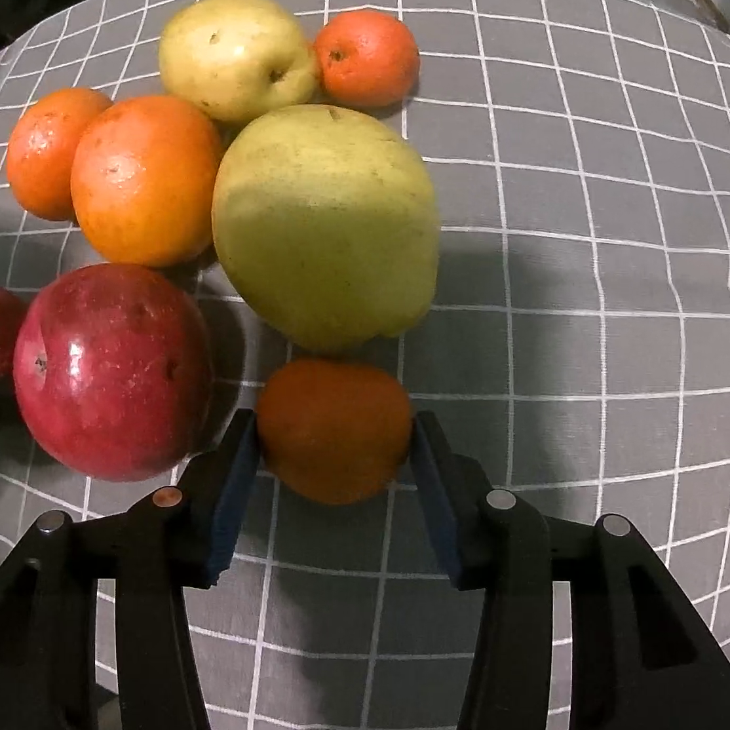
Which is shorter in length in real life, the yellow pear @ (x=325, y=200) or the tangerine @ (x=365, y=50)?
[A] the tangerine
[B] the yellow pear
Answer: [A] the tangerine
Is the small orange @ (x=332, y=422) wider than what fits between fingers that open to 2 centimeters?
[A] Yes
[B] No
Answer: [A] Yes
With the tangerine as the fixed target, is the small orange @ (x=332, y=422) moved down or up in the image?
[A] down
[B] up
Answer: [B] up
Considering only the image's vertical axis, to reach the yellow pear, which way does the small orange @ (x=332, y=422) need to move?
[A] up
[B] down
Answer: [A] up
